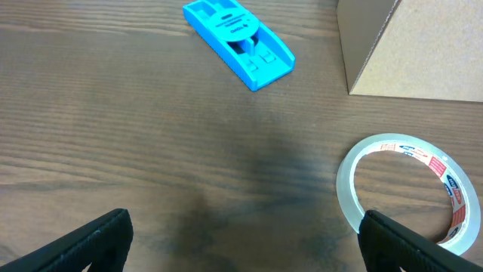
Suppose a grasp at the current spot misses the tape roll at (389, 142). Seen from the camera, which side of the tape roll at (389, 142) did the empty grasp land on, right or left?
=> left
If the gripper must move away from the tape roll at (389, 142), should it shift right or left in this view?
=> left
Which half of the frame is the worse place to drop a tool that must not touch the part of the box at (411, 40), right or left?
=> right
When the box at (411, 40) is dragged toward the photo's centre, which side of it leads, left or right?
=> left
